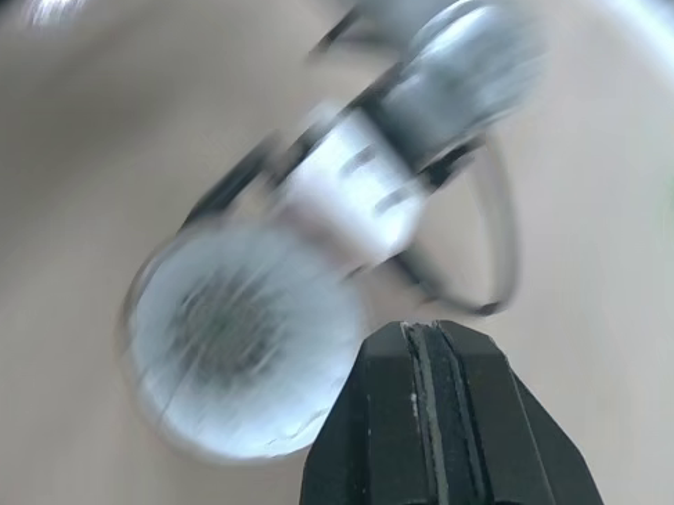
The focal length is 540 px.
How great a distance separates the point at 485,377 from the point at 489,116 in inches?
7.54

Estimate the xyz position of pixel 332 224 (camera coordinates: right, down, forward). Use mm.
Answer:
(-1, -10, 203)

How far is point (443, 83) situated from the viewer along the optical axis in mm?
233

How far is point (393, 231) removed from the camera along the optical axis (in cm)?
20.3

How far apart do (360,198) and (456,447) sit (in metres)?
0.150

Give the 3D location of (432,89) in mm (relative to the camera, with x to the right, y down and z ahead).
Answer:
(41, -70, 235)

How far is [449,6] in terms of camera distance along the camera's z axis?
23.1 cm

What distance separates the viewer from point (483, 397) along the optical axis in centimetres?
6.7

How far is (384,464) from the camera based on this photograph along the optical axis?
60 mm

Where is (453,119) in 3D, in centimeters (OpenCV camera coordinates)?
(5.1, -5.8, 23.8)

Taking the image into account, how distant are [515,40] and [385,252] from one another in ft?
0.369

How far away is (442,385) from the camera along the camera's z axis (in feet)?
0.231

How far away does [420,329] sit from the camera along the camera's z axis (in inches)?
3.26

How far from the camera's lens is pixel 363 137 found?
0.220 meters

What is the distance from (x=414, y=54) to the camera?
9.25 inches
